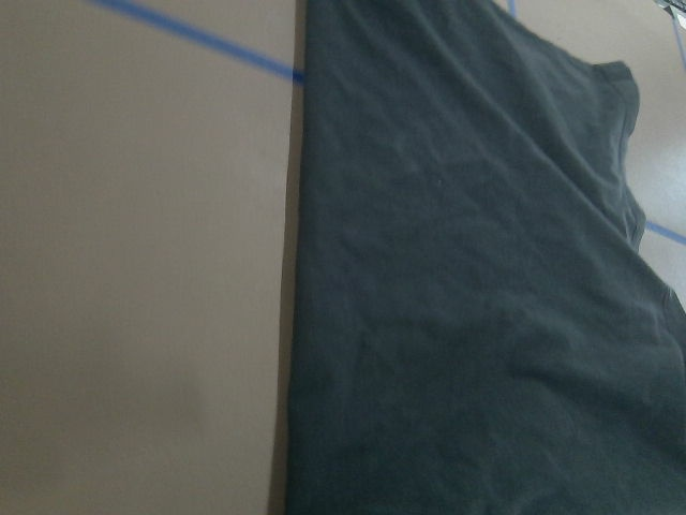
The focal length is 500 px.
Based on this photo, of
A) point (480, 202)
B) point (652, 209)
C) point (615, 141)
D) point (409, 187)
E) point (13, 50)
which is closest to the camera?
point (13, 50)

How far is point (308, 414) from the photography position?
23.6 centimetres

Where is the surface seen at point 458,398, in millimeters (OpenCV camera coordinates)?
(65, 79, 285)

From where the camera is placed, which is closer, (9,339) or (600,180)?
(9,339)

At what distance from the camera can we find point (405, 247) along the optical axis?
0.30 meters

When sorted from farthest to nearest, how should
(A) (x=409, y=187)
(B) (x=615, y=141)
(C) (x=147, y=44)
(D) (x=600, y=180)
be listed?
1. (B) (x=615, y=141)
2. (D) (x=600, y=180)
3. (A) (x=409, y=187)
4. (C) (x=147, y=44)

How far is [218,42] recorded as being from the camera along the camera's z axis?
0.27 m

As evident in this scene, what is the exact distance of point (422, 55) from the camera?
352 mm

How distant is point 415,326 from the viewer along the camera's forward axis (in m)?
0.28

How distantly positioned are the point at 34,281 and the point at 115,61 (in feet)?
0.37

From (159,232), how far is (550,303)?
0.26 m

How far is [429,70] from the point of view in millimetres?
353

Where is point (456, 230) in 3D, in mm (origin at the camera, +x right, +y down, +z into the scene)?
(74, -20, 326)

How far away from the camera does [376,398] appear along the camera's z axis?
0.26 metres

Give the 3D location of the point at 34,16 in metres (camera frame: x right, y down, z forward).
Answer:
(-0.138, -0.109, 0.221)

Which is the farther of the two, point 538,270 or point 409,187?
point 538,270

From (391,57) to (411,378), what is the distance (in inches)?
8.39

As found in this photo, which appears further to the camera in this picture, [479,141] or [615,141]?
[615,141]

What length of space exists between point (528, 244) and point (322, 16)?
20.8 centimetres

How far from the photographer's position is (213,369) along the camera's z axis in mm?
221

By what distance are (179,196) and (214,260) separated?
0.03 meters

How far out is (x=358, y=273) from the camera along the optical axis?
0.28 metres

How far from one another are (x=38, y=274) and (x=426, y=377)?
19.5 cm
